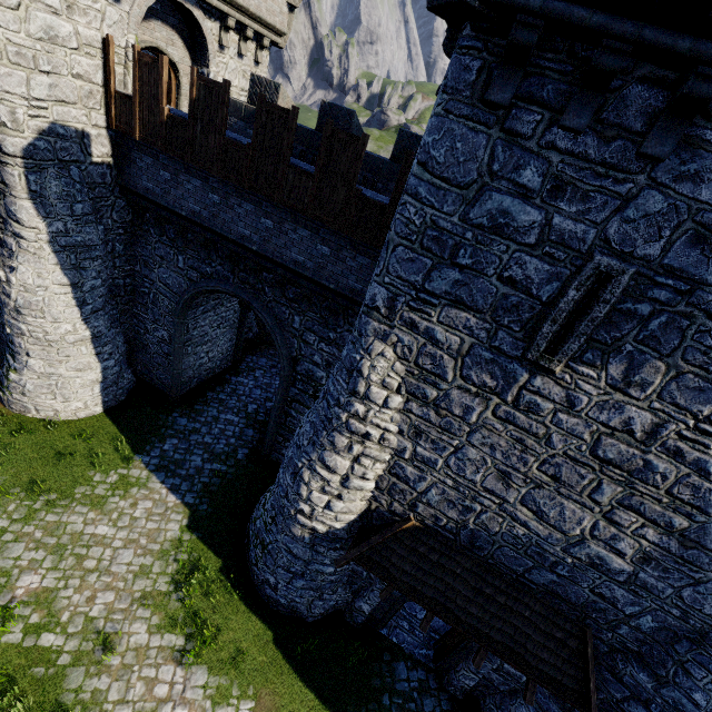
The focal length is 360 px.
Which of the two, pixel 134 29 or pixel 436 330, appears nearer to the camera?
pixel 436 330

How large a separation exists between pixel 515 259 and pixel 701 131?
7.75 feet

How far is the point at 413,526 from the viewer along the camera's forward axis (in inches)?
329

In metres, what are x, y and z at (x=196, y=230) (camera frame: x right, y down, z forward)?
(-5.04, -3.96, 11.25)

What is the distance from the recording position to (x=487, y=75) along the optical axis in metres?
4.75

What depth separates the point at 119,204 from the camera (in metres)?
12.1

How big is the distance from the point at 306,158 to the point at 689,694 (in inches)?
660

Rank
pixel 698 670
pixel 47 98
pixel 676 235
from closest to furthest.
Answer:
pixel 676 235
pixel 698 670
pixel 47 98

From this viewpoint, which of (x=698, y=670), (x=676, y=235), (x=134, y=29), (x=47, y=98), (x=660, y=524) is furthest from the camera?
(x=134, y=29)

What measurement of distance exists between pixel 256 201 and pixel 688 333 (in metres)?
9.80

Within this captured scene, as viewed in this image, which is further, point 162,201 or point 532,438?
point 162,201

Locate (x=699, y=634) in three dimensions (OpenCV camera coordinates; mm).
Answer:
(6530, 5302, 6773)

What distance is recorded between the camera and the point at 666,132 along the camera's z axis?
4.21 meters

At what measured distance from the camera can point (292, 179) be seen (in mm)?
9047

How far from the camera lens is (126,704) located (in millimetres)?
8234

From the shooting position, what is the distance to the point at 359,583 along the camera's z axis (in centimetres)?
1043

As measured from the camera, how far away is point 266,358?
2056 centimetres

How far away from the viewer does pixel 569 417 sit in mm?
6121

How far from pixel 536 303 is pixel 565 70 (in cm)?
297

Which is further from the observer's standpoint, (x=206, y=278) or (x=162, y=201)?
(x=206, y=278)

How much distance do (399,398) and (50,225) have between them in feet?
37.3

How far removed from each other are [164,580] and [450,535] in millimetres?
8408

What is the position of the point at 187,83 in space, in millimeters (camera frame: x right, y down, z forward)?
(-6162, -9945, 13016)
